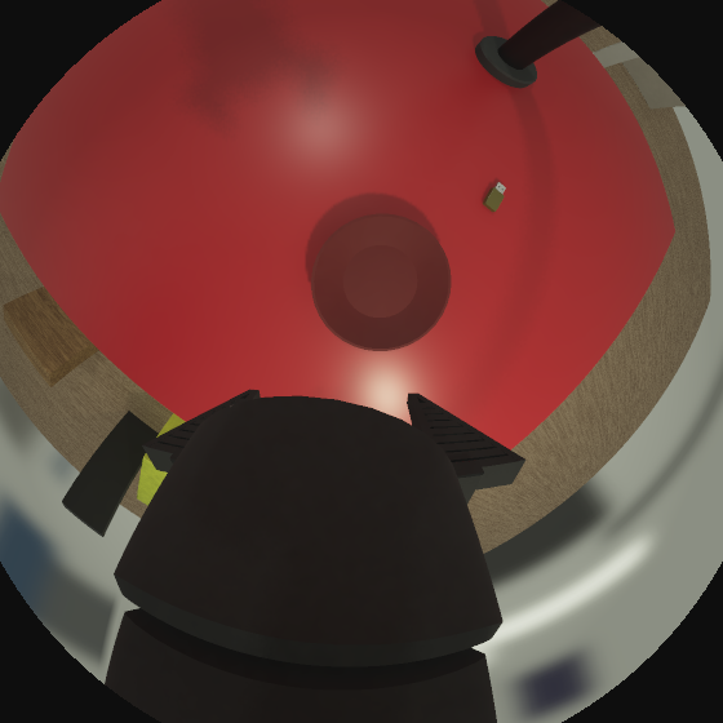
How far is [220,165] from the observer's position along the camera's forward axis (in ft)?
0.64

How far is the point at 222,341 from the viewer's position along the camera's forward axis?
0.958 ft

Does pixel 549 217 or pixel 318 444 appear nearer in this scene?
pixel 318 444

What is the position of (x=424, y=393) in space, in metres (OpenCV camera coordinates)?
(0.087, 0.044, 0.350)

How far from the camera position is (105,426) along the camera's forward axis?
1.44 metres

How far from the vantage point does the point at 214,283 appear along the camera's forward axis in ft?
0.85

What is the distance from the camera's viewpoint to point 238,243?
241mm

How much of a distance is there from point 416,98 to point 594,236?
0.33m

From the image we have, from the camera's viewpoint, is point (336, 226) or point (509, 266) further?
point (509, 266)

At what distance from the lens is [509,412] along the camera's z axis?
386 mm

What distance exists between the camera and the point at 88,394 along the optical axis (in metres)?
1.28

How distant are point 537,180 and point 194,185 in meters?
0.42

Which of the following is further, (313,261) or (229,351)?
(229,351)

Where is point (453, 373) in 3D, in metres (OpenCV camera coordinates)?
(0.127, 0.017, 0.339)

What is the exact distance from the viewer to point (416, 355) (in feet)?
1.05

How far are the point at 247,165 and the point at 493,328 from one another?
1.184 ft

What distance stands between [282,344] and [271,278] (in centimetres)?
8.1

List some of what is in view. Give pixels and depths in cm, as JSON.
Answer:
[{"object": "USB stick", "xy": [495, 196], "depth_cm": 22.5}, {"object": "plate", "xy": [381, 282], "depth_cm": 27.2}]
